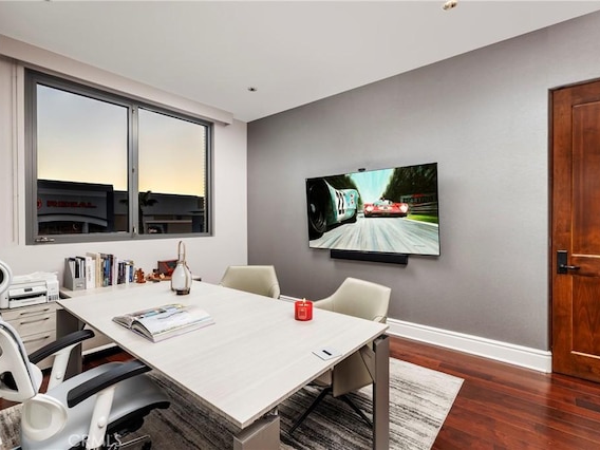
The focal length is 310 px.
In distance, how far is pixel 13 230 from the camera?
9.46 ft

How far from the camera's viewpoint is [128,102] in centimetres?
371

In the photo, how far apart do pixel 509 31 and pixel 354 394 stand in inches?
129

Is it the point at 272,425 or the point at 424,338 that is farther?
the point at 424,338

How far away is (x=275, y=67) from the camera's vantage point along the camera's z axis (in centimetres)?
326

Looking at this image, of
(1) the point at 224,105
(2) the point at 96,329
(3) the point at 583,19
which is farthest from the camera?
(1) the point at 224,105

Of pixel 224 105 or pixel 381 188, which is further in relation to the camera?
pixel 224 105

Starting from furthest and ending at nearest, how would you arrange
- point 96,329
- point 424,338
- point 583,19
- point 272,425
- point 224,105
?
1. point 224,105
2. point 424,338
3. point 583,19
4. point 96,329
5. point 272,425

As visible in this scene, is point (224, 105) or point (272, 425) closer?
point (272, 425)

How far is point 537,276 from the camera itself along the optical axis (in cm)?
267

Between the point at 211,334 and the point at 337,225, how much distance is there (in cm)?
253

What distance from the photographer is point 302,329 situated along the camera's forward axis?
1.63 meters

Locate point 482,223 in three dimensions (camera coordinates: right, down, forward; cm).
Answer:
(173, -2, 294)

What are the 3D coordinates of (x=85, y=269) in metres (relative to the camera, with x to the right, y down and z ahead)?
(-2.11, 0.44, 3.07)

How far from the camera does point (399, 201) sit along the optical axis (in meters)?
3.30

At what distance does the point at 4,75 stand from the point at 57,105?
1.53 ft

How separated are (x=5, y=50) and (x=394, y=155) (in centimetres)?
376

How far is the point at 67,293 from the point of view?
294cm

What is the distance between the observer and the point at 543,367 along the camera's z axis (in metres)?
2.64

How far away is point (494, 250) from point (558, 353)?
37.5 inches

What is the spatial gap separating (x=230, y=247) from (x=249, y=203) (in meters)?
0.78

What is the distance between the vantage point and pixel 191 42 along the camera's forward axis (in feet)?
9.26

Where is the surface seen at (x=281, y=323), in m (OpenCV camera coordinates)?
(-0.10, 0.54, 1.71)
